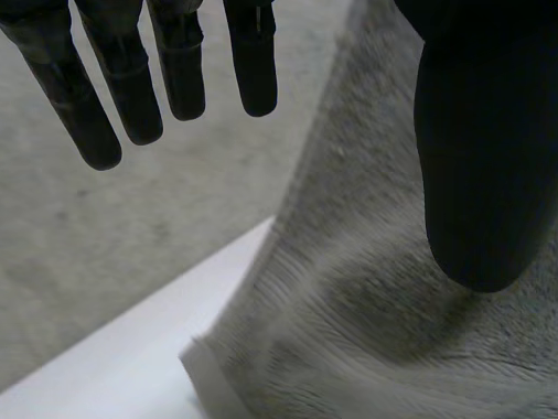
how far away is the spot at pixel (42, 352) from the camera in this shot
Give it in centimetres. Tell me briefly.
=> Around 50.2 centimetres.
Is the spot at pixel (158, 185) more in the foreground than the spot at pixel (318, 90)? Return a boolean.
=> true
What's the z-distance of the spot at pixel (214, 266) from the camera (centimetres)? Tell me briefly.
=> It's roughly 59.7 centimetres from the lens.
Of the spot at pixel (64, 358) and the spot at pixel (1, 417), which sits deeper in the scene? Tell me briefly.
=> It would be the spot at pixel (64, 358).
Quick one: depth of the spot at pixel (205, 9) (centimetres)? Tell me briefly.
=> Roughly 73.6 centimetres.
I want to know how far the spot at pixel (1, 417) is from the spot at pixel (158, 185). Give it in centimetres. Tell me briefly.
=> They're about 35.0 centimetres apart.
